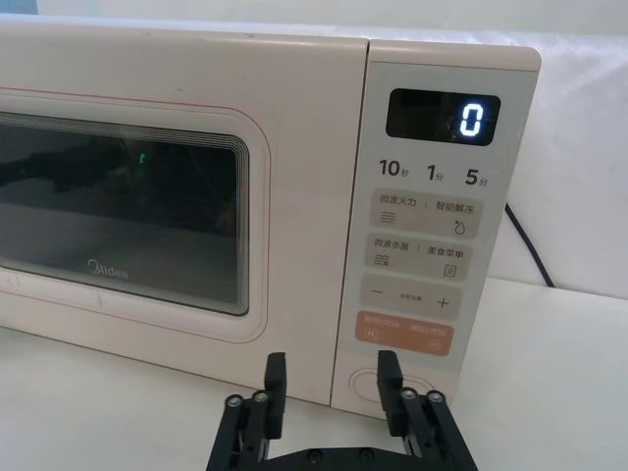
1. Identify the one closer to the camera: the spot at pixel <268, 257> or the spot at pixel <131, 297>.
spot at pixel <268, 257>
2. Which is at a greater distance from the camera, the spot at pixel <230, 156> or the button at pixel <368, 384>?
button at pixel <368, 384>
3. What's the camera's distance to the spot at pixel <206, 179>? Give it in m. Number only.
0.244
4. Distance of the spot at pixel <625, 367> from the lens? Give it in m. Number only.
0.363
